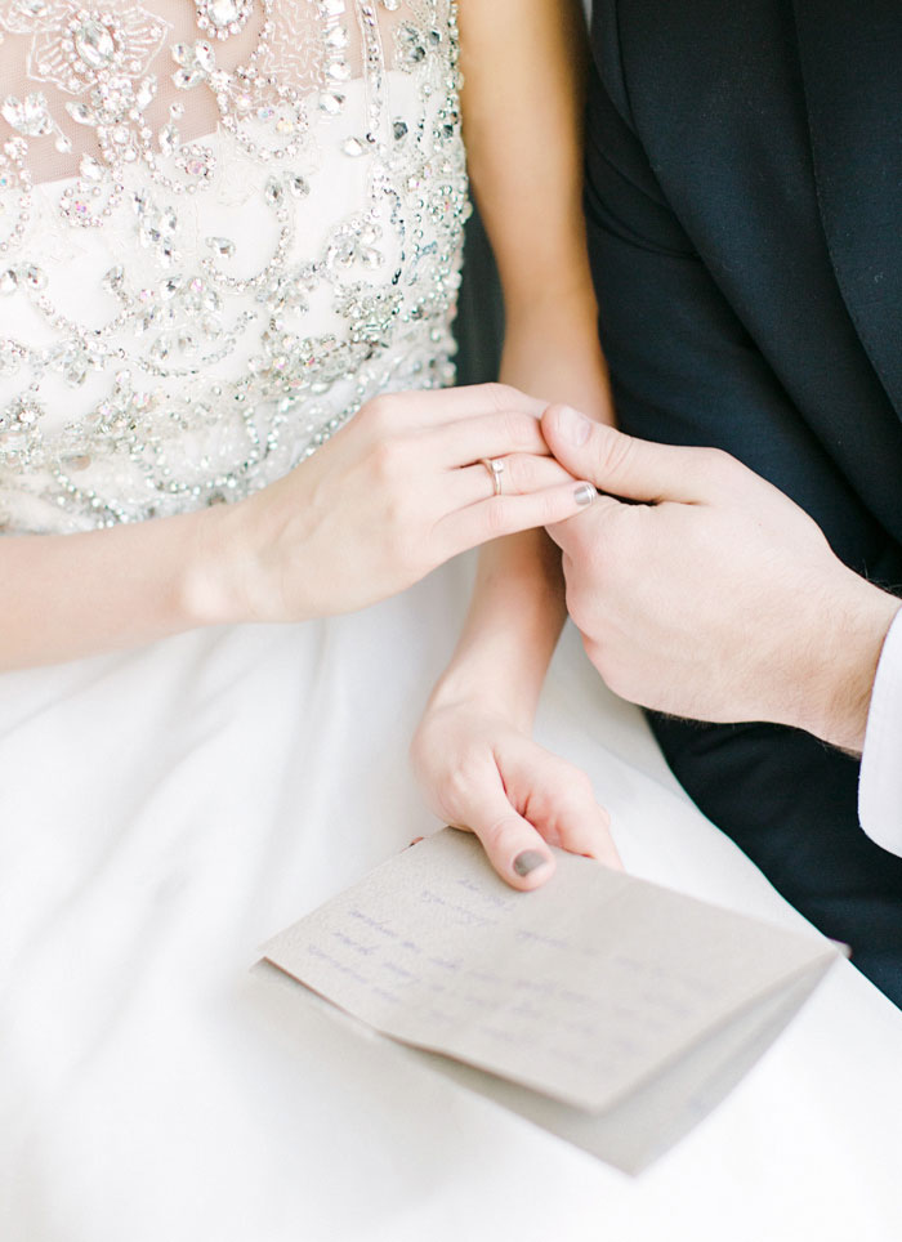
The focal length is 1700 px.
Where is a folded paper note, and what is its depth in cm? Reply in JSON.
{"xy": [558, 987], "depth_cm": 60.2}
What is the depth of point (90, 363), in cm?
82.3
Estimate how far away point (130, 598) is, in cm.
79.9
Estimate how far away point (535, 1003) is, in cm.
59.6
